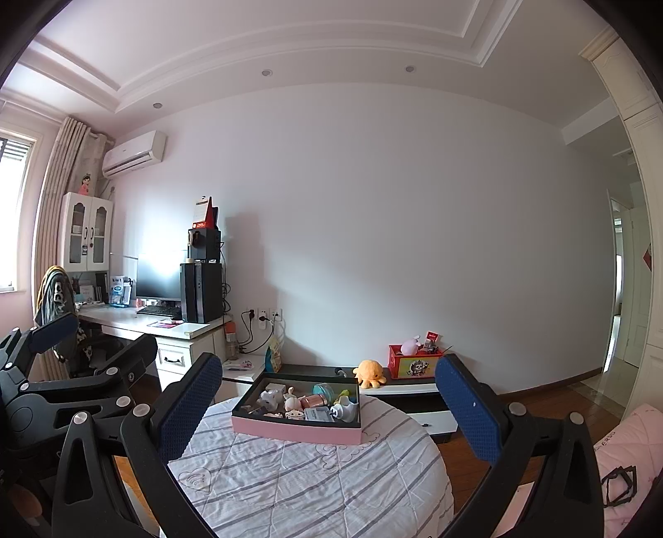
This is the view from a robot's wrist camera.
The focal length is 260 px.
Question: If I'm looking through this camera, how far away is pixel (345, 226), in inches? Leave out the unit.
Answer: 65.8

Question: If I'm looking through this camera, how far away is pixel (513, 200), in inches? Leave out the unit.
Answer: 61.4

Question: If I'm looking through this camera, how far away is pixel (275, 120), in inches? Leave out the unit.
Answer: 66.1

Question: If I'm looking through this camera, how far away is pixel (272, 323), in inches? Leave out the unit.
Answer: 67.3

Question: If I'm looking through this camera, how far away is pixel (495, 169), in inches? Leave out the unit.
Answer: 61.5

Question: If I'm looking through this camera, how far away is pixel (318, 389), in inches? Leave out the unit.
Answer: 24.8

